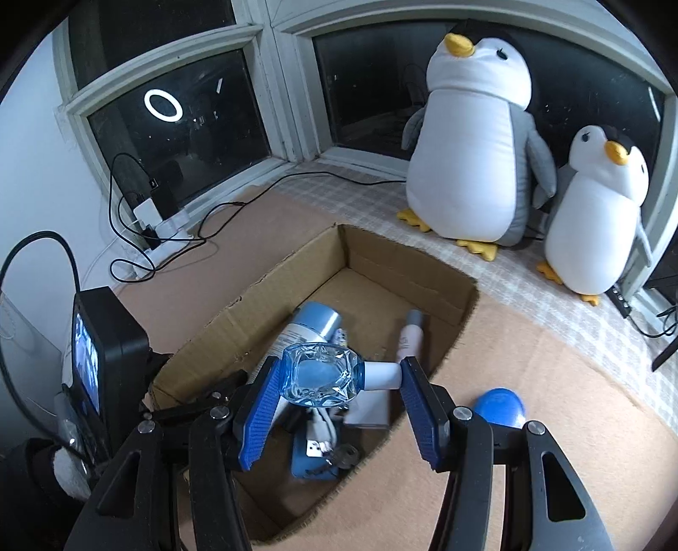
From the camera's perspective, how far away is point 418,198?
318 millimetres

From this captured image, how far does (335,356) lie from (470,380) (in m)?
0.16

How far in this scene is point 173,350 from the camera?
276 mm

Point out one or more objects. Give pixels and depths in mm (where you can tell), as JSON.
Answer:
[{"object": "box", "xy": [407, 271], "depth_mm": 251}, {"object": "clear blue glass bottle", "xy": [318, 377]}]

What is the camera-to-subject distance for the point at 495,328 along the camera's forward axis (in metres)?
0.23

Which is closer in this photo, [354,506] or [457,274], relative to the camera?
[354,506]

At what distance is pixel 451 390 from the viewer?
204 millimetres

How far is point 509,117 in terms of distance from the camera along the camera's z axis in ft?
0.60

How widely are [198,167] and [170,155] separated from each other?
0.08 m

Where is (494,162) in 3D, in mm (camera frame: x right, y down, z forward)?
(165, -142, 220)

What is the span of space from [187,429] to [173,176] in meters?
0.55

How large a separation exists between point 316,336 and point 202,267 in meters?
0.26

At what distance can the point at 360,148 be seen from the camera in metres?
0.51

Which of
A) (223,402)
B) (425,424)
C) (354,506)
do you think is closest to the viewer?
(425,424)

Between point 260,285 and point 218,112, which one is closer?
point 260,285

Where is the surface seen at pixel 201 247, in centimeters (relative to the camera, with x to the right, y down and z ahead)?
(-24.1, -8.2, 40.7)

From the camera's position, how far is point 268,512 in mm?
151

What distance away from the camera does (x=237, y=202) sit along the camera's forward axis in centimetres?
47.9
